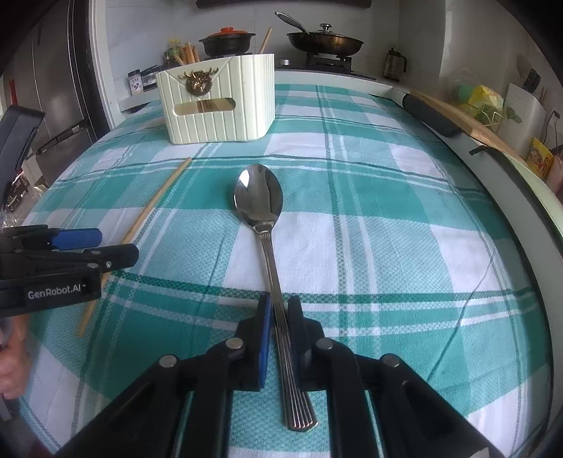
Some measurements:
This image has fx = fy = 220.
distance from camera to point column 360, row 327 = 120 millimeters.
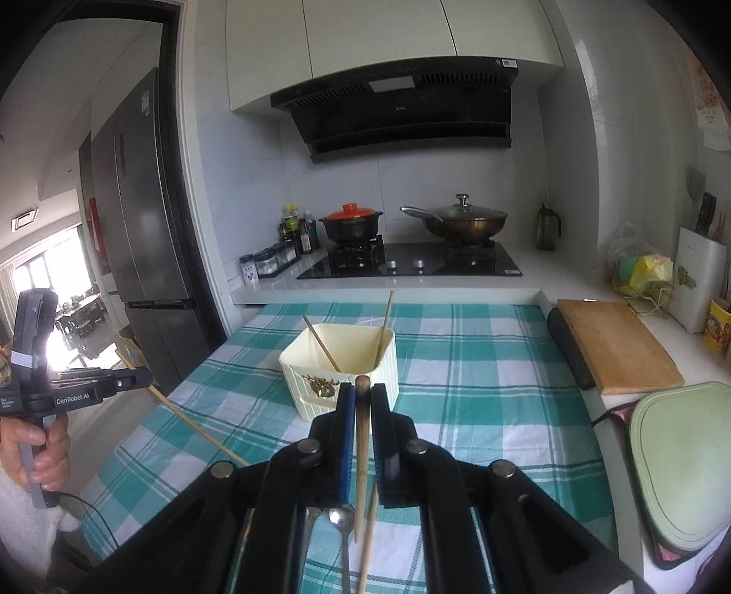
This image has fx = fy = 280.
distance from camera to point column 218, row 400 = 524 millimeters.
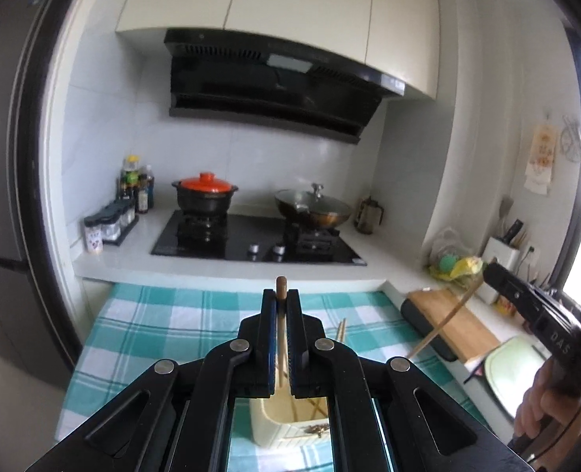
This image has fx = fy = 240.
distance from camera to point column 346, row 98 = 913 millimeters.
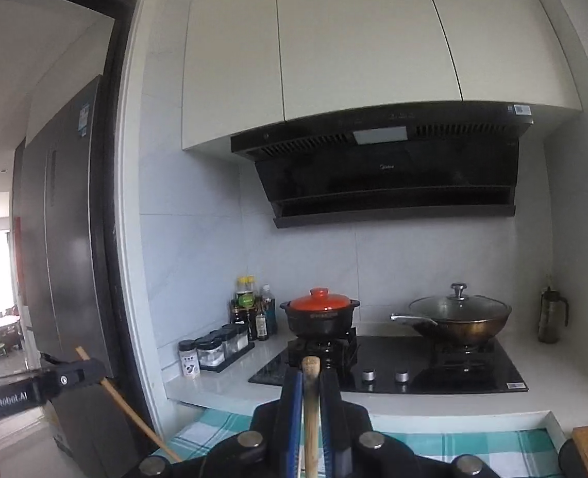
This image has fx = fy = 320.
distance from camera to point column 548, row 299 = 802 millimeters.
